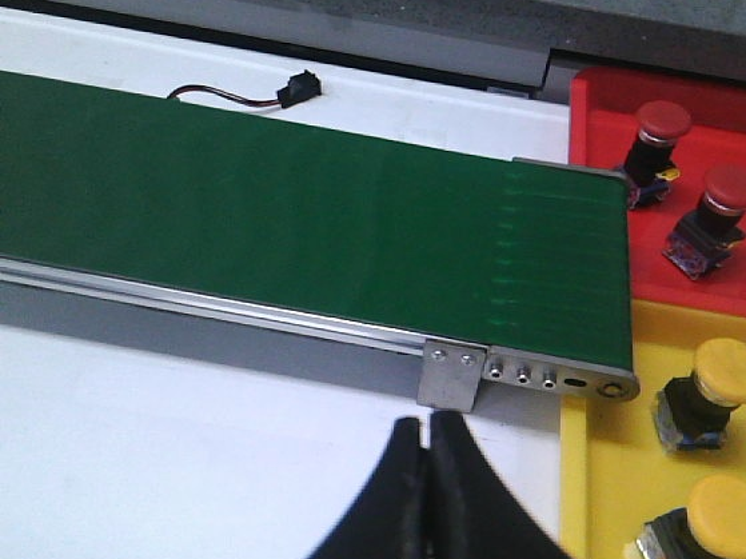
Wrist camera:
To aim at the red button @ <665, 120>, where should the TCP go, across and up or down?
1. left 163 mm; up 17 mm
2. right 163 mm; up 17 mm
2. right 163 mm; up 17 mm
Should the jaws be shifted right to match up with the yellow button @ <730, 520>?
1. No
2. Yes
2. Yes
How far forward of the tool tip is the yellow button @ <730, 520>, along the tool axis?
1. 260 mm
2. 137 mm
2. 137 mm
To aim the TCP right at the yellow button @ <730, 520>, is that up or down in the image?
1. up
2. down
2. down
